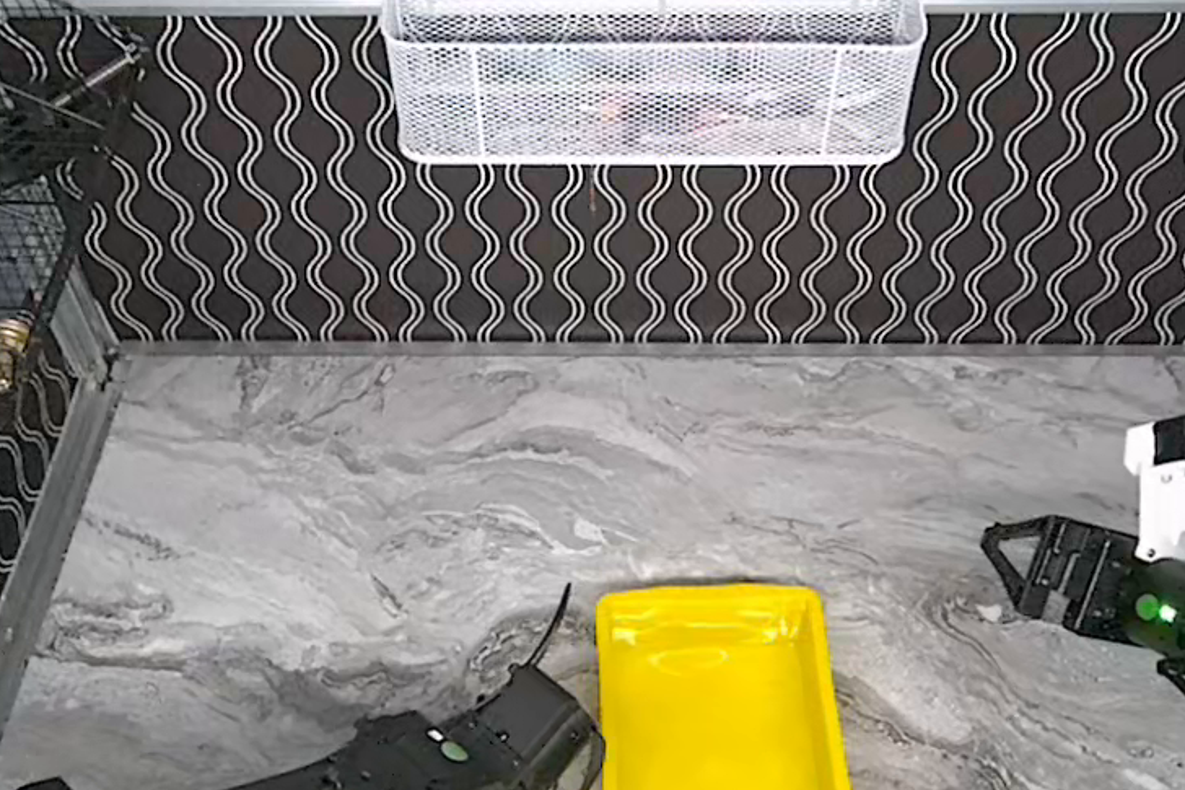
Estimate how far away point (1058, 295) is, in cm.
122.9
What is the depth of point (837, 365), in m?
1.227
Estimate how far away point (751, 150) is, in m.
0.930
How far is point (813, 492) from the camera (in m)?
1.122
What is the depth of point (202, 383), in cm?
120.9
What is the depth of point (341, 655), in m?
1.012
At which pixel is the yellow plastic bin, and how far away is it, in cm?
(725, 756), 93.5 cm
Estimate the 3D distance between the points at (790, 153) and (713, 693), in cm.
43.1
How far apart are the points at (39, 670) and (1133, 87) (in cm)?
105.0
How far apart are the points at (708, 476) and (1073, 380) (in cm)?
38.6
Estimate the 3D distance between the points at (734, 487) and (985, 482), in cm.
23.4
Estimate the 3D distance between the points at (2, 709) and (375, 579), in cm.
31.8
